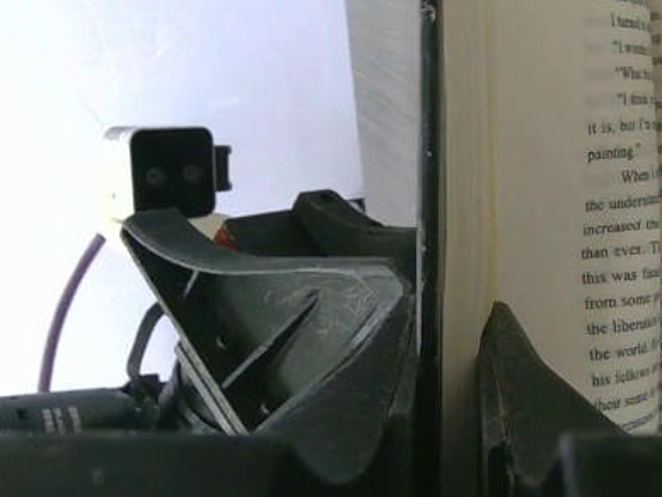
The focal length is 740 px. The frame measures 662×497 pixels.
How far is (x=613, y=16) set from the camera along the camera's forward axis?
0.155 metres

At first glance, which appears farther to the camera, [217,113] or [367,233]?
[217,113]

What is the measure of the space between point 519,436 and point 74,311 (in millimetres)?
699

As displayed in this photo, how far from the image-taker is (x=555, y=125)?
148 mm

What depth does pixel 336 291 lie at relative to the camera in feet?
0.791

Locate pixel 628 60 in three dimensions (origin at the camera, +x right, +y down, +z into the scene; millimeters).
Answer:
(67, -42, 157)

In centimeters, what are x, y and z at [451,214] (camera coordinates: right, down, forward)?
(1.8, -0.5, 10.7)

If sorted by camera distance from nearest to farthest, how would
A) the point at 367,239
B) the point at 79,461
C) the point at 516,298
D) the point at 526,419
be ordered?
the point at 79,461
the point at 526,419
the point at 516,298
the point at 367,239

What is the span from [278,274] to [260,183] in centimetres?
46.8

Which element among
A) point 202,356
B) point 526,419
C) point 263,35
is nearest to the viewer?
point 526,419

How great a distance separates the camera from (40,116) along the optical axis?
2.162 feet

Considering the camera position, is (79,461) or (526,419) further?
(526,419)

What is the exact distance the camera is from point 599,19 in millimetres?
153

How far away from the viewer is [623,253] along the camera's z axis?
6.22 inches

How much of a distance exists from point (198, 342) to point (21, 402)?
9.9 centimetres

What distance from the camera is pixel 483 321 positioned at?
0.376 ft

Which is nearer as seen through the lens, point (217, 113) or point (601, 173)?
point (601, 173)

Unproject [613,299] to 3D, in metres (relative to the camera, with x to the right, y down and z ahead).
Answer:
(0.063, 0.012, 0.157)

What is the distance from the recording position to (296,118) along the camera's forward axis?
2.283 ft

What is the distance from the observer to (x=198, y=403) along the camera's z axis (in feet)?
1.024

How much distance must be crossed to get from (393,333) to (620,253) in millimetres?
67

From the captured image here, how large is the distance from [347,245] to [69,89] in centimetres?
42.3

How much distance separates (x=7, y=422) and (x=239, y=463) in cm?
30.0
